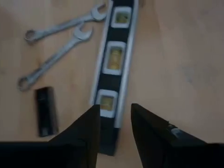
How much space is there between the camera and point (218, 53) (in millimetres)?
189

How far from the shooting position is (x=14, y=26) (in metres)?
0.256

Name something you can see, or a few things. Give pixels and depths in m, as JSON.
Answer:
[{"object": "small black block", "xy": [46, 112], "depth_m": 0.196}]

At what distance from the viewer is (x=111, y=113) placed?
18.1 cm

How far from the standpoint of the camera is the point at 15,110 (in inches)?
8.58

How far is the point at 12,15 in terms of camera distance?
0.263m

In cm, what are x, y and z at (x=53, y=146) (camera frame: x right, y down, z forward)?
(-1.4, 1.5, 3.4)

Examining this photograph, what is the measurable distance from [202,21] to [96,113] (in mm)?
193

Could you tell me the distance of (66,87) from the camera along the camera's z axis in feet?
0.695

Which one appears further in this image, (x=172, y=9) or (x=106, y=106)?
(x=172, y=9)

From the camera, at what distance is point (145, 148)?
0.082 meters

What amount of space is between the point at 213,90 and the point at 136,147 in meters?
0.110

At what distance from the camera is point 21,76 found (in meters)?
0.230

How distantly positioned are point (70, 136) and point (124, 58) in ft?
0.483

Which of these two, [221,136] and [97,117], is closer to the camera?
[97,117]

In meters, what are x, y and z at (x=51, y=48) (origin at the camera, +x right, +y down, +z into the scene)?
(-0.096, -0.056, 0.232)

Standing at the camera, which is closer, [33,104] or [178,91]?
[178,91]

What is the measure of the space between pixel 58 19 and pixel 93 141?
22.7 centimetres
